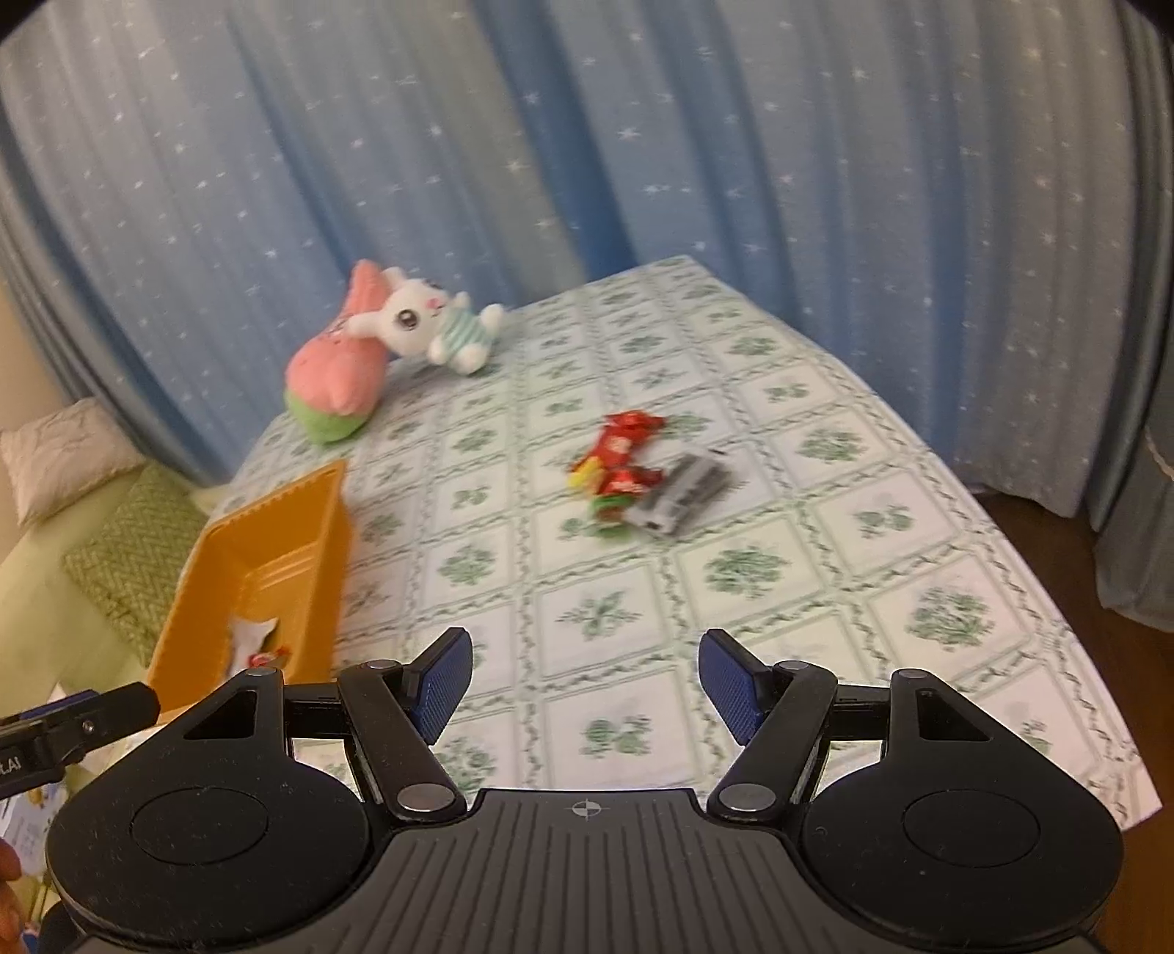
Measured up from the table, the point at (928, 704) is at 191 millimetres.
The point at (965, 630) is 0 millimetres above the table.
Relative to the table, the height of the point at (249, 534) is 41 millimetres.
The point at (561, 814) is 221 millimetres above the table.
